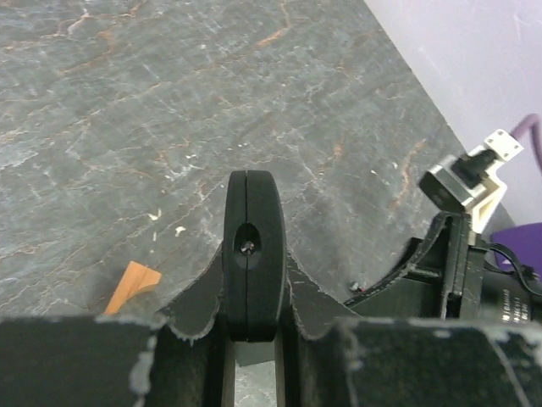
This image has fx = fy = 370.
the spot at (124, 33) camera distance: 37 cm.
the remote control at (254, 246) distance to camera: 8 cm.
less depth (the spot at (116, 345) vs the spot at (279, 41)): The spot at (116, 345).
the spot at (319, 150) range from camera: 44 cm.
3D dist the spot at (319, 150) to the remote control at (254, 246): 37 cm.
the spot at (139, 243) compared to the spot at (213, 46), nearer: The spot at (139, 243).
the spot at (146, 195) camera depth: 32 cm.
